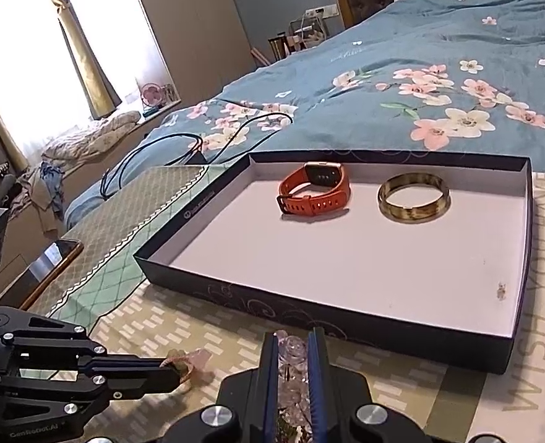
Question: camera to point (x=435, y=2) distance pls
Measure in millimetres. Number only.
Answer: 1553

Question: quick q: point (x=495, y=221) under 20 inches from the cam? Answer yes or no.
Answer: Yes

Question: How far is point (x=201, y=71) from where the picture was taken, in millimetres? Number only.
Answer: 2613

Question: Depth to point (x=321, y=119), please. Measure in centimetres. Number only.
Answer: 66.4

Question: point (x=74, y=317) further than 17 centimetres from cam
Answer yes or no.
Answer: Yes

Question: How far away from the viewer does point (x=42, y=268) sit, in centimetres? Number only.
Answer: 43.5

